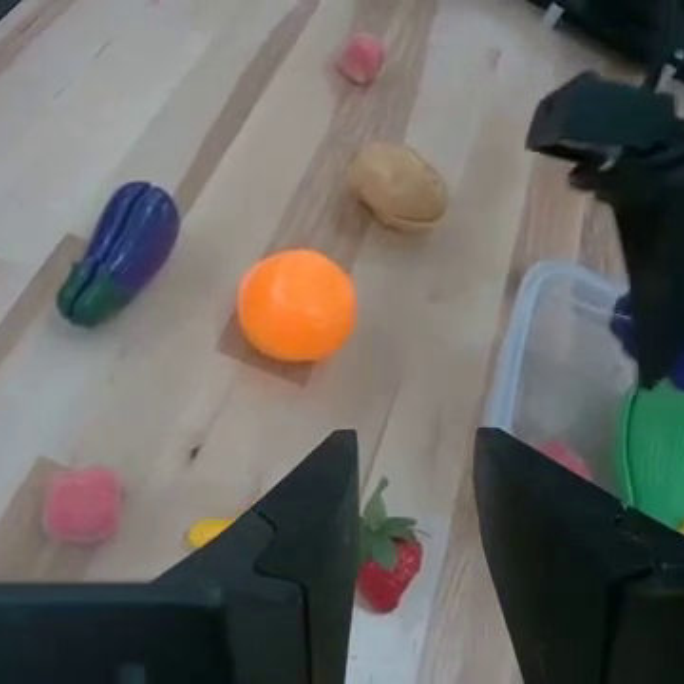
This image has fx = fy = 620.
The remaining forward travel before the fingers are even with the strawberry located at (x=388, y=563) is 0.10 m.
